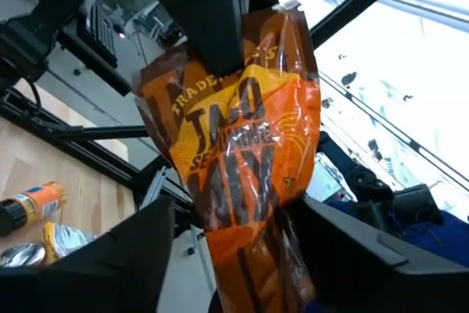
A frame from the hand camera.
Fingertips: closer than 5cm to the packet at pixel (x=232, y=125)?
yes
